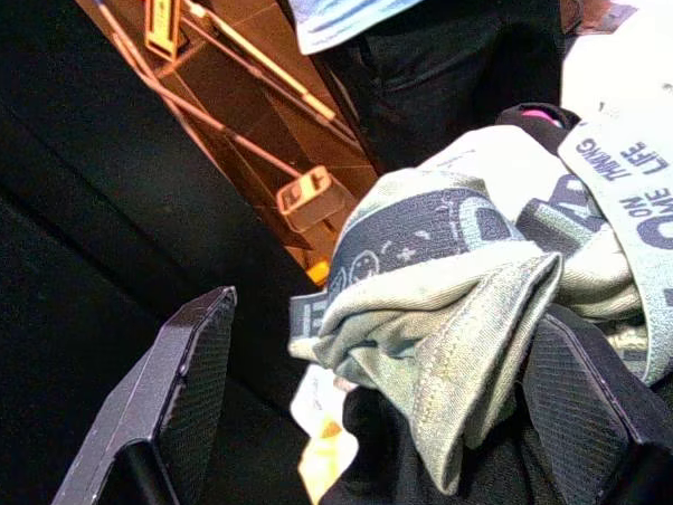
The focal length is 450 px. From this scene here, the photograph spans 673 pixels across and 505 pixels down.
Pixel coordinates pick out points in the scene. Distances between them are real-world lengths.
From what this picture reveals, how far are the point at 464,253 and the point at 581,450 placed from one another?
0.062 meters

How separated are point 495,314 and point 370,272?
0.184 feet

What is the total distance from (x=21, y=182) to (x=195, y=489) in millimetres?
320

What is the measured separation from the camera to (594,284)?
126mm

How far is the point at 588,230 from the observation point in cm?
14.1

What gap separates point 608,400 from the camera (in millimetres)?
75

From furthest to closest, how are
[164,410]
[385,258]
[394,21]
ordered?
[394,21]
[385,258]
[164,410]

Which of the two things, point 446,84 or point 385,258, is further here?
point 446,84

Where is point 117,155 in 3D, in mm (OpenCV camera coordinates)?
(-175, -77, 356)

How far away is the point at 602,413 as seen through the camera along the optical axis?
0.076 m

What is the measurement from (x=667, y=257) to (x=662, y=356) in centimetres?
2.8

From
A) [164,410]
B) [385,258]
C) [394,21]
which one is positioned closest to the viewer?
[164,410]

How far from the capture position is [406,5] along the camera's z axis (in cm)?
52.1

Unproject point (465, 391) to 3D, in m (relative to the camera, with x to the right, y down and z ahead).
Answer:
(0.029, 0.031, 0.101)

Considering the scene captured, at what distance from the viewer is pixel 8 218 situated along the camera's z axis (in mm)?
311

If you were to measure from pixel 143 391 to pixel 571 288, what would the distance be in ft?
0.374

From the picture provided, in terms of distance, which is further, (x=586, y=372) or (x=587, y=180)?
(x=587, y=180)

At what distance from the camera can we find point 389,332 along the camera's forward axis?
0.140m

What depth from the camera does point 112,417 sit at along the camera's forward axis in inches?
2.85

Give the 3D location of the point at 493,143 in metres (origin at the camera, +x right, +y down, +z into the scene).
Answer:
(0.071, -0.049, 0.201)

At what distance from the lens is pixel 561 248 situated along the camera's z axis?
0.143 m

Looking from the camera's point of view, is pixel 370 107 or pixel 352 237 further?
pixel 370 107

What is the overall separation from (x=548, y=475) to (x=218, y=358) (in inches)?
3.27
